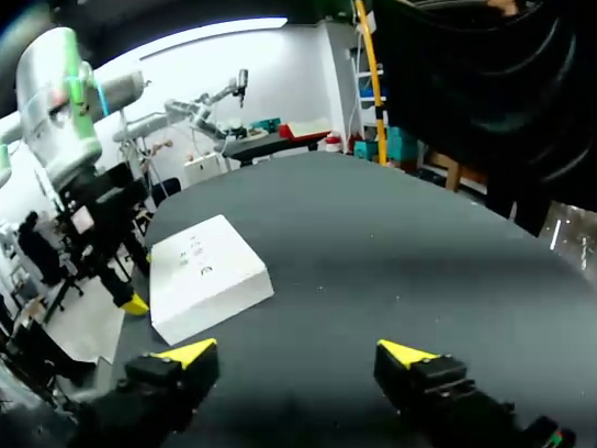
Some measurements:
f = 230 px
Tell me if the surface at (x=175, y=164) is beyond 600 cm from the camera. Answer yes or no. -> no
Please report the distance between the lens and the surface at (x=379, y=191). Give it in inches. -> approximately 19.5 in
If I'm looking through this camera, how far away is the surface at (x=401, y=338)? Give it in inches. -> approximately 7.2 in
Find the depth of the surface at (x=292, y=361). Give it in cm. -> approximately 18.3 cm
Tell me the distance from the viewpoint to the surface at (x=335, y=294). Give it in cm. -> approximately 25.1 cm
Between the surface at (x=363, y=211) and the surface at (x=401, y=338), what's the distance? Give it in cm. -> approximately 27.1 cm
